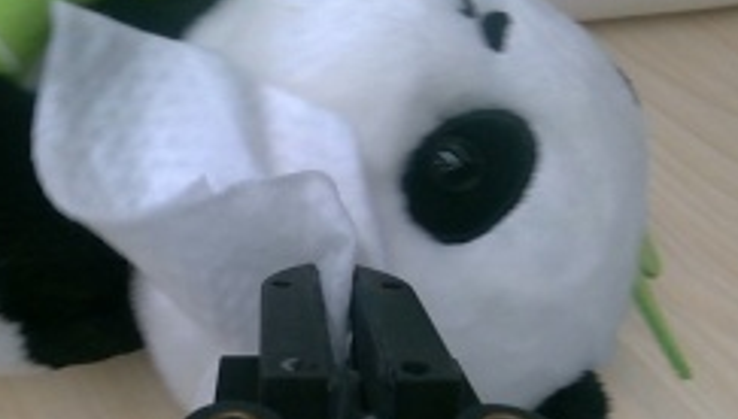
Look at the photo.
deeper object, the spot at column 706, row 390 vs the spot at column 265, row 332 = spot at column 706, row 390
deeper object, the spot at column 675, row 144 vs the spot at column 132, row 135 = spot at column 675, row 144
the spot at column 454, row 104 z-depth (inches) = 5.5
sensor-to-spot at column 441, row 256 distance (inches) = 5.1
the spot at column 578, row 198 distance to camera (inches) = 5.6
